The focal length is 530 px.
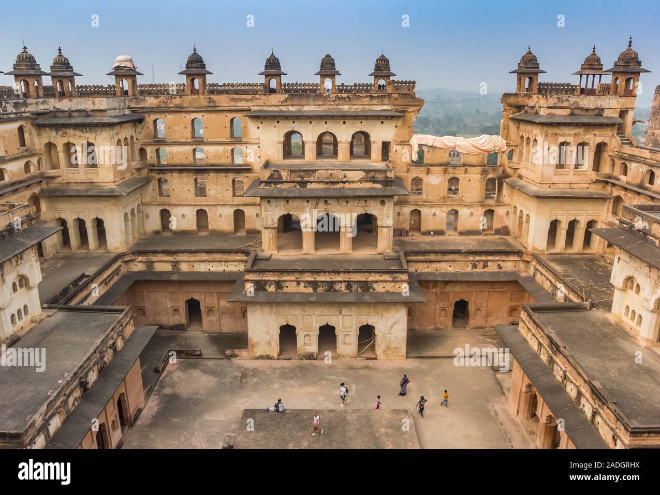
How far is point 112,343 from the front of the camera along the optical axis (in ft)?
65.2

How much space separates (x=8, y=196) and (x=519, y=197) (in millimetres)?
27594

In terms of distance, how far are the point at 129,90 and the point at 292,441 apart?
2397cm

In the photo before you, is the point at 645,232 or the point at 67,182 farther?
the point at 67,182

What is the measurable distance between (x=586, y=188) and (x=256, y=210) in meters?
19.2

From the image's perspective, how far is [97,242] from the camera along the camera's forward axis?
30.2 metres

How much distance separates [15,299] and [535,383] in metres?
18.9

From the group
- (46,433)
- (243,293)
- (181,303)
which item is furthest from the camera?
(181,303)

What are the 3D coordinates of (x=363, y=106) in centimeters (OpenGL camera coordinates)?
(193, 805, -3022)

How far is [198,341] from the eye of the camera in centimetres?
2912

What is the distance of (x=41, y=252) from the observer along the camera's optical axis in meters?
29.2

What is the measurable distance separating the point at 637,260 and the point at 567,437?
6.90 m

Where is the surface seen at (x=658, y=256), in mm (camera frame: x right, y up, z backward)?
(11046, -287, -17762)

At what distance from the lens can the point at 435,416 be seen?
2215 centimetres

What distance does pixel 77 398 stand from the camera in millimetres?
17074

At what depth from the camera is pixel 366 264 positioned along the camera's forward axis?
26.6m

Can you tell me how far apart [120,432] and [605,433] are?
16868mm

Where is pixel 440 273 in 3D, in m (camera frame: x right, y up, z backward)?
(6.13, -1.45, -29.23)

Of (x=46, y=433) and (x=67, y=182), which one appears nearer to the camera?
(x=46, y=433)

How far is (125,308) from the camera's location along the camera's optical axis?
21401mm

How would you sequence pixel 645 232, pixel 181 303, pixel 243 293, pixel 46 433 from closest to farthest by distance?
pixel 46 433, pixel 645 232, pixel 243 293, pixel 181 303

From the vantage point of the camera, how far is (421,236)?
33.0m
